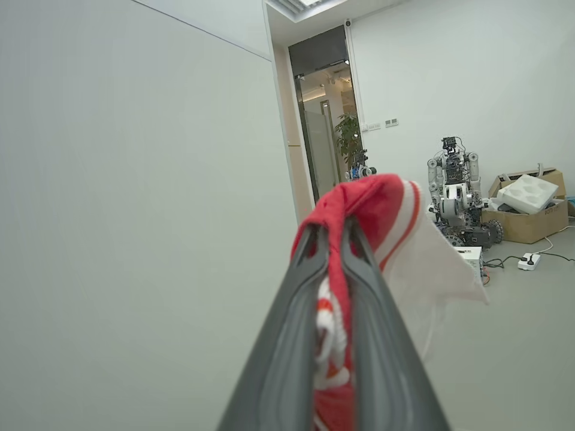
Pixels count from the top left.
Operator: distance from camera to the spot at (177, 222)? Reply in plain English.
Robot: The spot at (177, 222) is at a depth of 0.661 metres.
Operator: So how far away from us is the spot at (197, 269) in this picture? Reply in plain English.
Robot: Looking through the camera, the spot at (197, 269) is about 0.694 metres away.
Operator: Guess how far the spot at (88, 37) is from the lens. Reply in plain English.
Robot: The z-distance from the camera to the spot at (88, 37) is 0.533 metres.
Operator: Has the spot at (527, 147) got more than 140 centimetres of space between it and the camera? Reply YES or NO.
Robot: YES.
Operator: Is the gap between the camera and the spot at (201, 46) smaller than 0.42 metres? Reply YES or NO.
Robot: NO.
